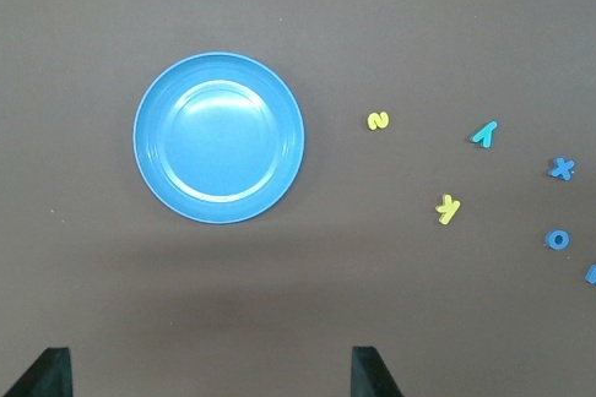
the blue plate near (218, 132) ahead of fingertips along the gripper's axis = 0.410 m
